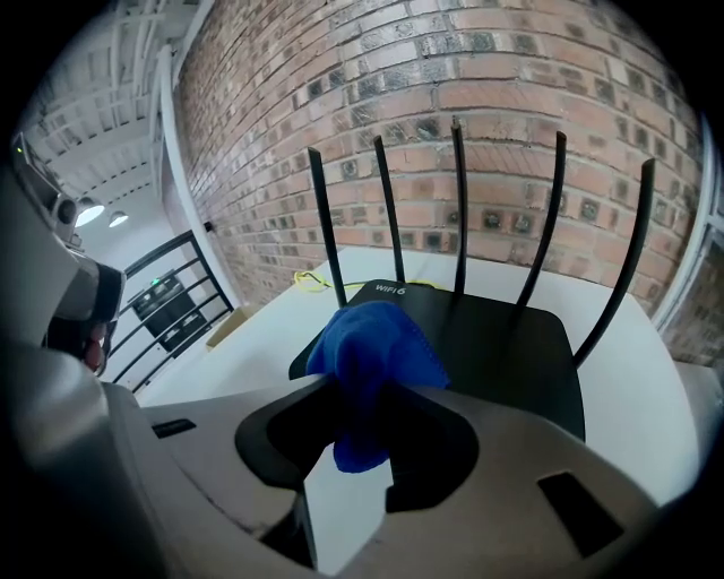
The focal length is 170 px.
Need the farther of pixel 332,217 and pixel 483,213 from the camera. Pixel 332,217, by depth.
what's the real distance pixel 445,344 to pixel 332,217 They're about 479 millimeters apart.
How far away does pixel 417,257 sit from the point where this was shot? Around 396 millimeters.
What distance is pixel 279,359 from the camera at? 210 millimeters or so.
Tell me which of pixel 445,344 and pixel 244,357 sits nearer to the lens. It's pixel 445,344.
